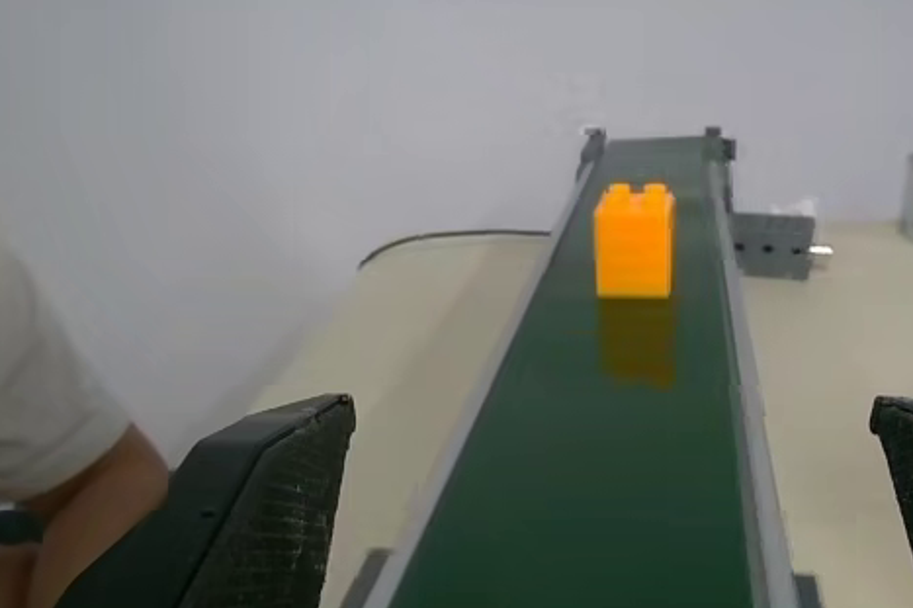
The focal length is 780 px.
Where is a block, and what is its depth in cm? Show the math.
Pixel: (632, 217)
Edge pixels: (634, 190), (634, 298)
Apparent size = 298 - 190 = 108 px
Physical size ≈ 4.1 cm
Depth = focal length * physical size / apparent size = 780 * 4.1 / 108 = 29.6 cm
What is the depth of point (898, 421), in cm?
9.9
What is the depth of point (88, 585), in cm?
6.1
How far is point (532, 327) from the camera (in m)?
0.29
